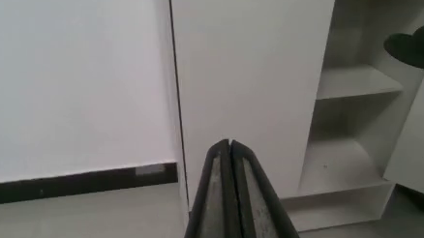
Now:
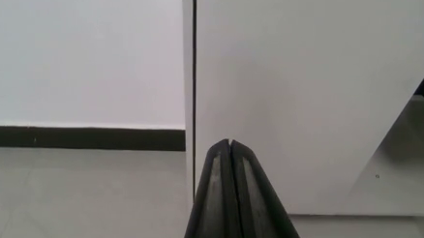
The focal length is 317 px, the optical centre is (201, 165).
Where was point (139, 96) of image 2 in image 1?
[130, 137]
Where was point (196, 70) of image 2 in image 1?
[181, 88]
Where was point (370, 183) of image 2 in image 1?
[319, 170]
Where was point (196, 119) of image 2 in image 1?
[185, 124]
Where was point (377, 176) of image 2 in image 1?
[323, 165]
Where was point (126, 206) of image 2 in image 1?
[130, 230]
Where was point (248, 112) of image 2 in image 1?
[219, 114]
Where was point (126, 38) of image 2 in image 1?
[118, 92]
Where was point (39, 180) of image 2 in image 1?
[50, 222]
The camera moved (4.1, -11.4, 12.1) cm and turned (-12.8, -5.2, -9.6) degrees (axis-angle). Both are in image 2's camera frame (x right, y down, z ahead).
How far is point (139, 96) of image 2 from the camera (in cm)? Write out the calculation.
In image 1: (130, 137)
Lens distortion: small
Without the rotation = (130, 137) rotated by (12.8, 5.2, 9.6) degrees = (169, 55)
Parallax in y = 55 − 96 = -41 px
Pixels from centre = 55 − 165 = -110 px
Depth = (focal length × move down − pixels from centre × move ahead) ÷ parallax = (317 × (-11.4) − (-110) × 12.1) ÷ (-41) = (-3613.8 − (-1331)) ÷ (-41) = -2282.8 ÷ (-41) = 55.7 cm
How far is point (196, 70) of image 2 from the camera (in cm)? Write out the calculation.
In image 1: (181, 88)
Lens distortion: small
Without the rotation = (181, 88) rotated by (12.8, 5.2, 9.6) degrees = (230, 8)
Parallax in y = 8 − 70 = -62 px
Pixels from centre = 8 − 165 = -157 px
Depth = (focal length × move down − pixels from centre × move ahead) ÷ parallax = (317 × (-11.4) − (-157) × 12.1) ÷ (-62) = (-3613.8 − (-1899.7)) ÷ (-62) = -1714.1 ÷ (-62) = 27.6 cm
